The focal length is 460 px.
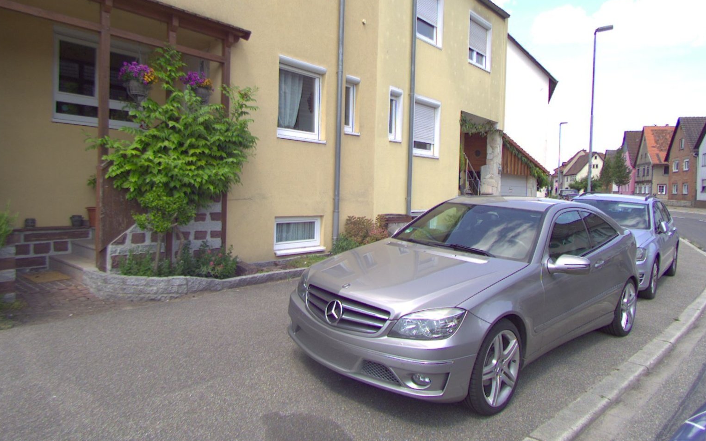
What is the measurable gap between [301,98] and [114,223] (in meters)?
4.86

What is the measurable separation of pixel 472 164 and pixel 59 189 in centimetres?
1266

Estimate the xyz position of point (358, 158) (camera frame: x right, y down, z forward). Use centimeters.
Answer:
(10, -123, 938)

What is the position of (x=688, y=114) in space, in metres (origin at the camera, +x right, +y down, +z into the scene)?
(40.55, -12.45, 57.06)

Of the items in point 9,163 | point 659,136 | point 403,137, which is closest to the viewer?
point 9,163

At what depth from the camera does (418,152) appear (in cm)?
1106

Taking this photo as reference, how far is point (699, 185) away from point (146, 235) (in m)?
63.6

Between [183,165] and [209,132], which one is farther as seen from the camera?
[209,132]

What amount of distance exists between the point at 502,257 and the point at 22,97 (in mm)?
6662

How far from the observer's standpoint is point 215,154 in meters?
6.14

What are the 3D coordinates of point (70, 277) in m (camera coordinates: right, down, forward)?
(-3.56, 0.69, 5.66)

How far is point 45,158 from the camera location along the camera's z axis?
6.26 m

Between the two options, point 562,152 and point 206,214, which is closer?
point 206,214

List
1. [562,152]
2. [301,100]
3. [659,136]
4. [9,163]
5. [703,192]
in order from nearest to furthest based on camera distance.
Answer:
[9,163]
[301,100]
[562,152]
[703,192]
[659,136]

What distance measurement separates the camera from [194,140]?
5816 mm

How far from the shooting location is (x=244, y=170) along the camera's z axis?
284 inches

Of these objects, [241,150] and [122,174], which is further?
[241,150]

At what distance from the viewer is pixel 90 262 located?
5.67 metres

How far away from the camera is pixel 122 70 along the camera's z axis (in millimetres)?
5535

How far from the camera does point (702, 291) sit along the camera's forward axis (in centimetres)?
746

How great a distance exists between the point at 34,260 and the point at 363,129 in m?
6.13

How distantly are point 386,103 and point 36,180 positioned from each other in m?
6.66

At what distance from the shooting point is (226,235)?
6868 mm
